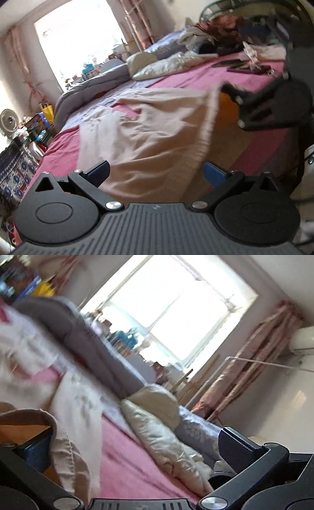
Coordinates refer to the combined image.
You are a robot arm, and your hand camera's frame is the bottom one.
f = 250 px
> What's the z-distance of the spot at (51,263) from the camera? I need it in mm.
2403 mm.
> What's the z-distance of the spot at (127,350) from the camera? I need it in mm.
3266 mm.
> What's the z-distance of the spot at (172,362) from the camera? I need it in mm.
3136 mm.
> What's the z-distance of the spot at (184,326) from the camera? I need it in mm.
3311 mm.
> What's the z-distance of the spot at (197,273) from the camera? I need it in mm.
3177 mm.
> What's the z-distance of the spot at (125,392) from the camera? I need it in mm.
1227 mm.
